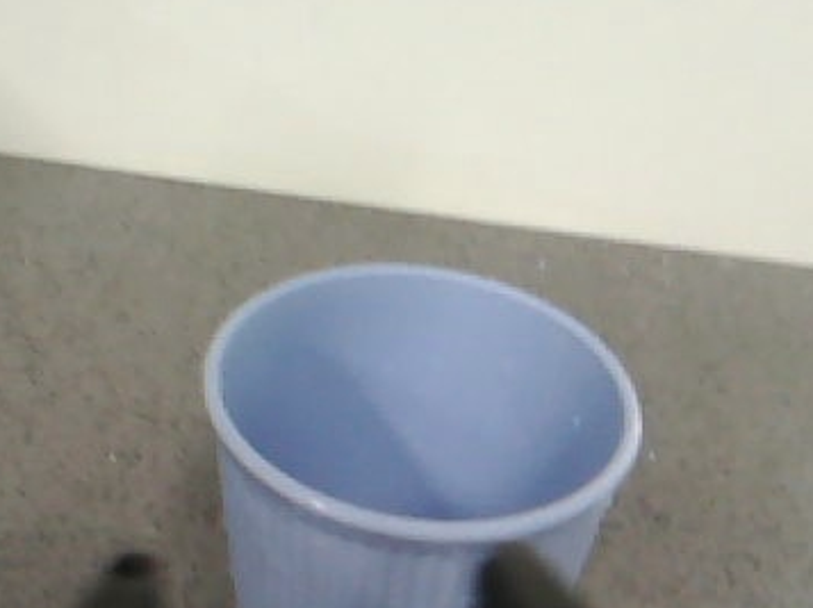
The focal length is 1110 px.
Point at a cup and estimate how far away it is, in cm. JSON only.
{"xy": [415, 420], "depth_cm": 24.8}
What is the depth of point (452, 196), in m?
0.48
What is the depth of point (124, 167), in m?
0.51
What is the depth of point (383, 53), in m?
0.45
